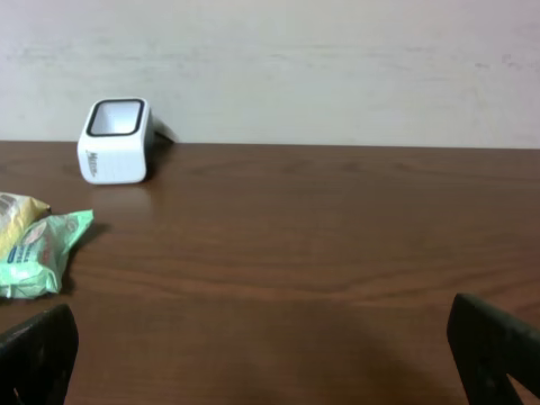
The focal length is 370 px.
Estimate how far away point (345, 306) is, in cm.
30.8
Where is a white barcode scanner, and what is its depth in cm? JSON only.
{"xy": [117, 135], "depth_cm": 47.9}
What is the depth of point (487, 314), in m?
0.079
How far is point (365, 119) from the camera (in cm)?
57.3
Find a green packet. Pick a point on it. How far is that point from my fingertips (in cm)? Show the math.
Where the fingertips would meet: at (254, 334), depth ≈ 9.5 cm
Green packet: at (25, 276), depth ≈ 30.4 cm
Forward = object depth - fingertip depth = 30.4 - 9.5 = 20.9 cm
Right of the fingertips ≈ -19.3 cm
Down from the fingertips ≈ 2.8 cm
Total distance = sqrt(forward^2 + right^2 + down^2) = sqrt(20.9^2 + (-19.3)^2 + 2.8^2) = 28.6 cm
